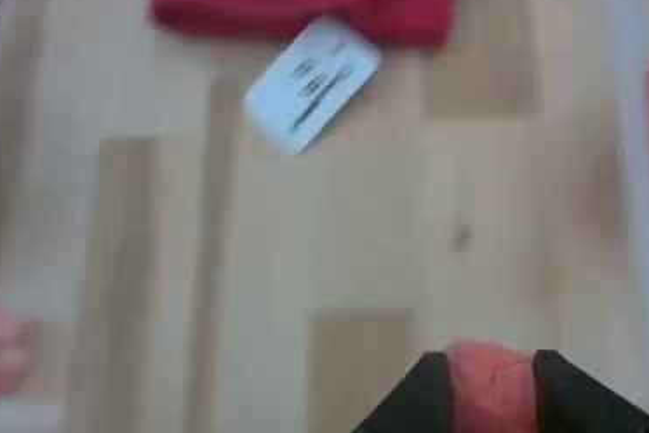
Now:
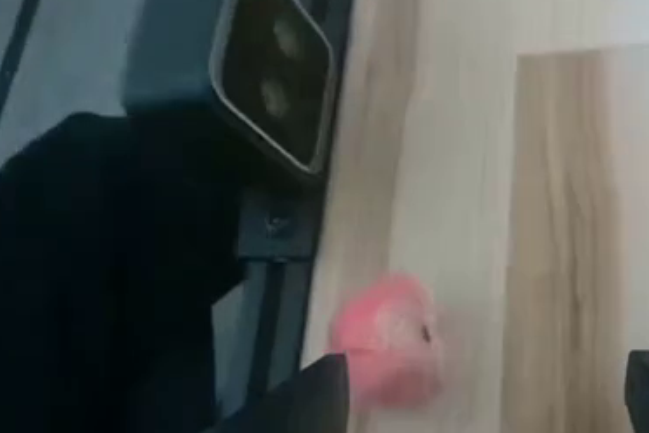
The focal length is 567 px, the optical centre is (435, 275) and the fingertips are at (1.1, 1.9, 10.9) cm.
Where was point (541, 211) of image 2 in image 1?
[106, 250]
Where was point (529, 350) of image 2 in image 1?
[89, 345]
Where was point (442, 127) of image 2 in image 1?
[42, 192]
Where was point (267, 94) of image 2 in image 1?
out of view
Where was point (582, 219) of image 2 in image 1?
[132, 255]
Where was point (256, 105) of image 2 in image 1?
out of view
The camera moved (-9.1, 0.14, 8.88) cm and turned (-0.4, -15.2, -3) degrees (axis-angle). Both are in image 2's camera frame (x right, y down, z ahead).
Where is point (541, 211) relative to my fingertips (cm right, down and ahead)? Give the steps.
Same point in image 1: (106, 250)
Lens distortion: small
Without the rotation = (106, 250) rotated by (0.4, 15.2, 3) degrees = (285, 237)
Shift in x = 285 - 541 = -256 px
Pixels from centre = 285 - 435 = -150 px
Depth = (focal length * move right - pixels from centre * move ahead) / shift = (567 * (-9.1) - (-150) * 8.88) / (-256) = (-5159.7 - (-1332)) / (-256) = -3827.7 / (-256) = 15.0 cm
Right of the camera = (x - centre x) * depth / focal length = (541 - 435) * 15.0 / 567 = 2.8 cm
Down from the camera = (y - centre y) * depth / focal length = (211 - 275) * 15.0 / 567 = -1.7 cm
Offset = (right, down, depth) - fingertips = (2.8, -1.7, 15.0) - (1.1, 1.9, 10.9) = (1.7, -3.6, 4.1) cm
If I closed now, would that point be between the fingertips? no
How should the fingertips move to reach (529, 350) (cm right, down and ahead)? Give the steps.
Same point in image 1: (89, 345)
Lens distortion: small
Without the rotation = (89, 345) rotated by (0.4, 15.2, 3) degrees = (268, 321)
Shift in x = 268 - 529 = -261 px
Pixels from centre = 268 - 435 = -167 px
Depth = (focal length * move right - pixels from centre * move ahead) / shift = (567 * (-9.1) - (-167) * 8.88) / (-261) = (-5159.7 - (-1482.96)) / (-261) = -3676.74 / (-261) = 14.1 cm
Right of the camera = (x - centre x) * depth / focal length = (529 - 435) * 14.1 / 567 = 2.3 cm
Down from the camera = (y - centre y) * depth / focal length = (350 - 275) * 14.1 / 567 = 1.9 cm
Offset = (right, down, depth) - fingertips = (2.3, 1.9, 14.1) - (1.1, 1.9, 10.9) = (1.2, 0.0, 3.2) cm
If I closed now, would that point be between the fingertips? no
